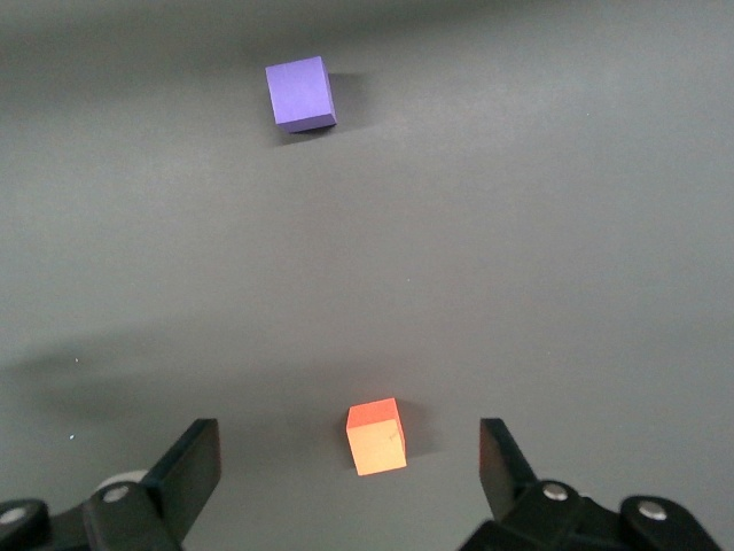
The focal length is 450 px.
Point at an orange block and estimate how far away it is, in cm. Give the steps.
Position in the image: (376, 437)
Edge pixels: (368, 403), (382, 470)
Apparent size = sqrt((382 - 368)^2 + (470 - 403)^2) = 68 px
Real size ≈ 8.2 cm
Distance from the camera = focal length * real size / apparent size = 450 * 8.2 / 68 = 54.3 cm
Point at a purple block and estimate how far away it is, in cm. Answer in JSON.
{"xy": [301, 95], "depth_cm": 47.6}
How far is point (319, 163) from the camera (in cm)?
54.0
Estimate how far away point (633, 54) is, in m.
0.510
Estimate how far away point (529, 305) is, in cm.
55.9
